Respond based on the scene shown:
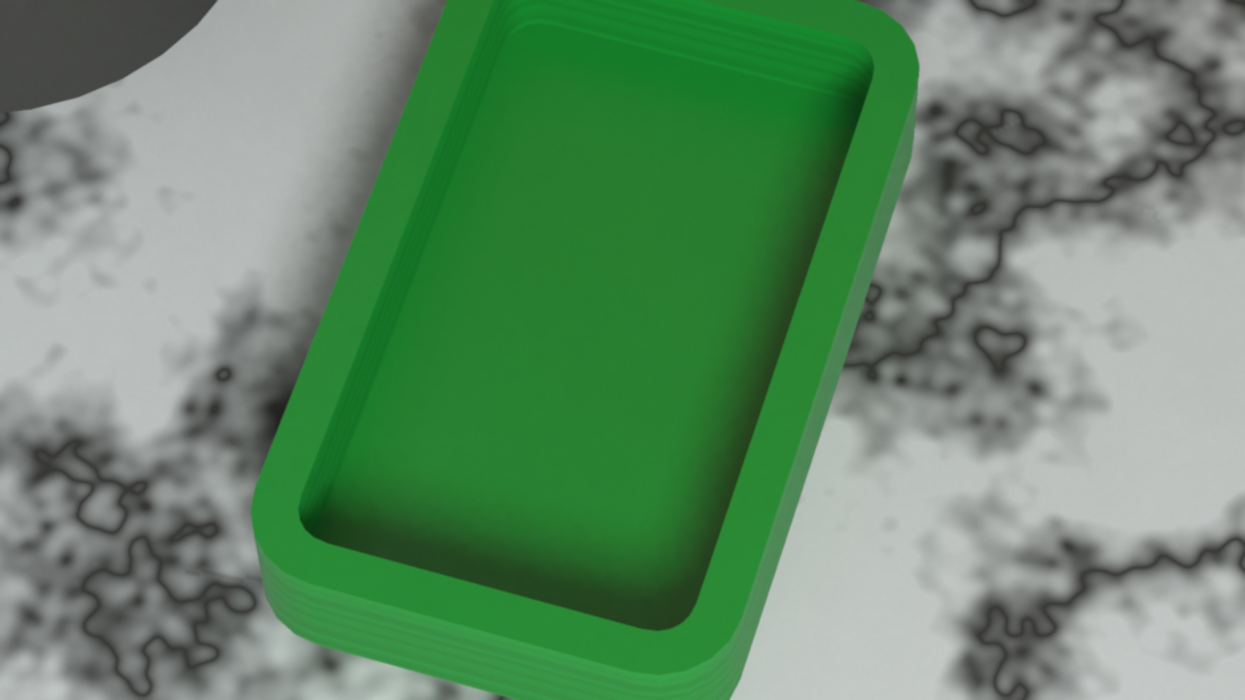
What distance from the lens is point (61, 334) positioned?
696mm

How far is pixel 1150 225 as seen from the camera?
703 mm

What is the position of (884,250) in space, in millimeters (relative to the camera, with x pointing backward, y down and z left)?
(-702, -15, -41)

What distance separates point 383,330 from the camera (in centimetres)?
68.5

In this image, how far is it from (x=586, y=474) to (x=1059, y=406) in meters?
0.07

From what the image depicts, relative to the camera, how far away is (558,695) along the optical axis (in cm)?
65.9

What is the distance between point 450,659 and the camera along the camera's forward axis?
66.0 cm

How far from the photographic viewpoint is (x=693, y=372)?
0.69 m

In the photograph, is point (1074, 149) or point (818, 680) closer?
point (818, 680)

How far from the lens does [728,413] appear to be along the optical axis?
68.4 centimetres

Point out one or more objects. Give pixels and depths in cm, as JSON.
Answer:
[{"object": "tray", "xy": [588, 342], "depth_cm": 69.1}]

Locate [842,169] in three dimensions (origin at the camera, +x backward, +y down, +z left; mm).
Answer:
(-685, -27, -33)

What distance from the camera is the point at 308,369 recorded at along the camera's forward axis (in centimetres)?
66.9

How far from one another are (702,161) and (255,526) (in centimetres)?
9.9

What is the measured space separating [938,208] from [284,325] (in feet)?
0.34

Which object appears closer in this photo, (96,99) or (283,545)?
(283,545)

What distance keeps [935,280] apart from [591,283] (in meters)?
0.05
